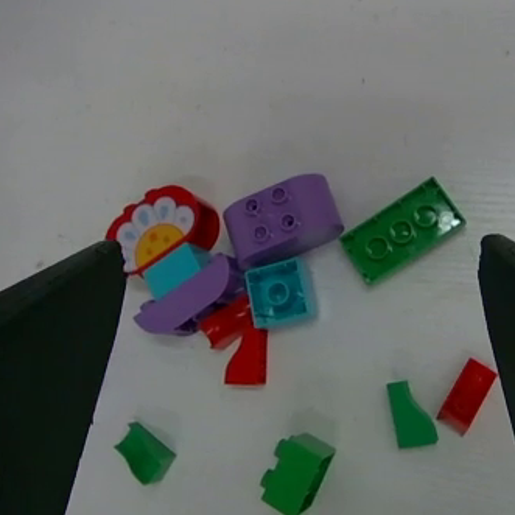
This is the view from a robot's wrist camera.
> Suppose the picture is spun 180°: on which side of the green brick @ (420,220) does the small teal brick @ (282,297) land, right or left? Return JSON.
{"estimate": "right"}
> Would pulling the green brick @ (420,220) to the left bring it closer to the centre of the photo? Return JSON.
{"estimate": "yes"}
